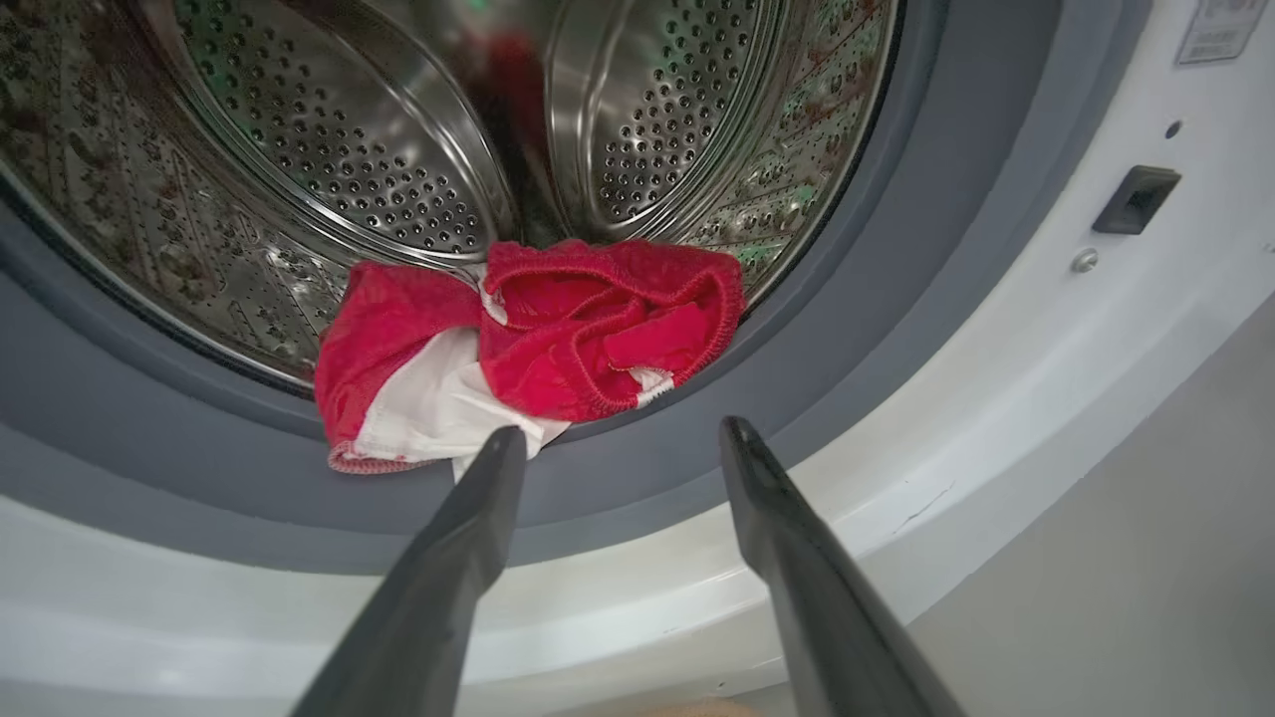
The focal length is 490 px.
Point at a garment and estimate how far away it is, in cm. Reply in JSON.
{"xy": [591, 325], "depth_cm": 22.8}
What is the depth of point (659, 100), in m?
0.38
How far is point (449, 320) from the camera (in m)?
0.23
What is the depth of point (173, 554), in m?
0.15
